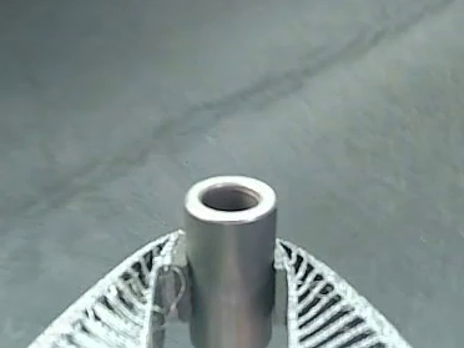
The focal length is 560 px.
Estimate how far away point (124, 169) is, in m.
0.29
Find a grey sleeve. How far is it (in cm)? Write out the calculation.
Position in the image: (230, 280)
Edges: (188, 268), (273, 268)
Apparent span = 273 - 188 = 85 px
Physical span ≈ 1.8 cm
Distance from the camera = focal length × physical span / apparent span = 560 × 1.8 / 85 = 11.9 cm
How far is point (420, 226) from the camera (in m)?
0.28
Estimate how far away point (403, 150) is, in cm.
30.9
